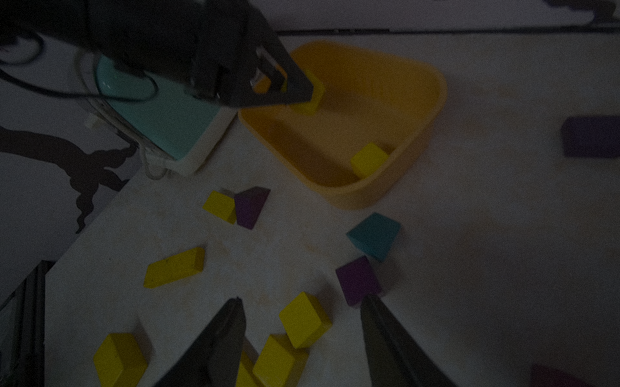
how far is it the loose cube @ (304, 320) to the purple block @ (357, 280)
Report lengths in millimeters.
55 millimeters.
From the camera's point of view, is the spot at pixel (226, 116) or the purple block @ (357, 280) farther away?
The spot at pixel (226, 116).
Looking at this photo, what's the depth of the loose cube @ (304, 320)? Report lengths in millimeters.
183 millimeters.
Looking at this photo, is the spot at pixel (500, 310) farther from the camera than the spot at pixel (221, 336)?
Yes.
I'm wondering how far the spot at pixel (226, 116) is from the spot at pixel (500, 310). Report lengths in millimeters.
428 millimeters.
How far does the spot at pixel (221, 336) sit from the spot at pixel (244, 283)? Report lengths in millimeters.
195 millimeters.
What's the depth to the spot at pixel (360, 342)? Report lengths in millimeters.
185 millimeters.
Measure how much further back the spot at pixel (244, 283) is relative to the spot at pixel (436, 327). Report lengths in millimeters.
84 millimeters.
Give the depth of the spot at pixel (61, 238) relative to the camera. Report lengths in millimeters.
492 millimeters.
